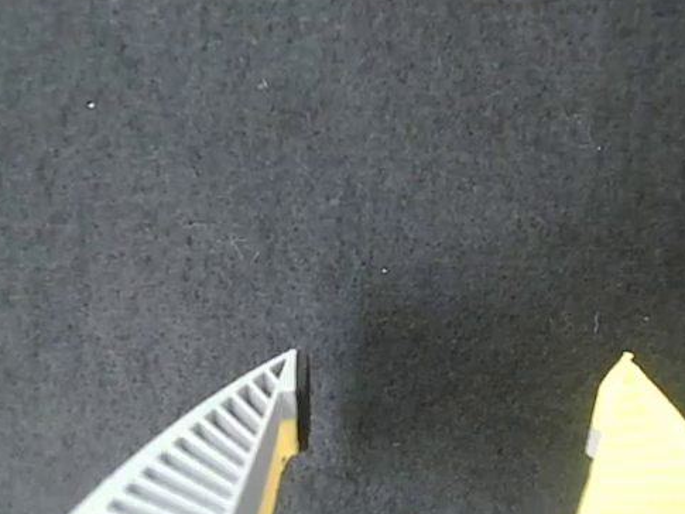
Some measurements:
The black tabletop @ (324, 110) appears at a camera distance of 6 in.
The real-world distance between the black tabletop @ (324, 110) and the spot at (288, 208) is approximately 1 in.
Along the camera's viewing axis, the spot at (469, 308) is 5 in out.
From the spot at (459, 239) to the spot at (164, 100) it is 3 in.
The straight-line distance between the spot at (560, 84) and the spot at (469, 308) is 2 in.
